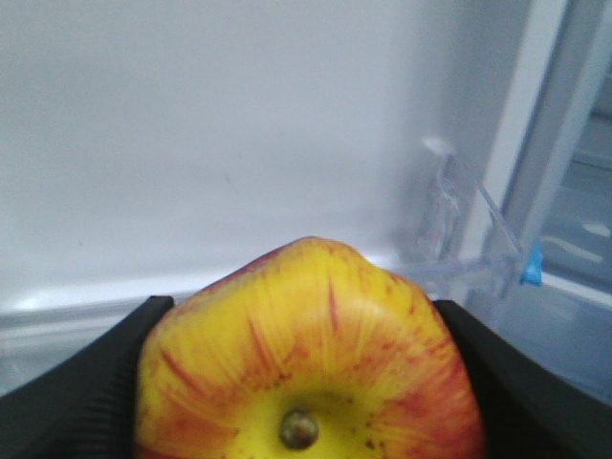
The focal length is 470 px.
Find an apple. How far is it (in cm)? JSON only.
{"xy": [313, 354], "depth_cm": 8.1}
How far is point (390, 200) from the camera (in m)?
0.287
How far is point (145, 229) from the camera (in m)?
0.293
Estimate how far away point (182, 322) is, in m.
0.088
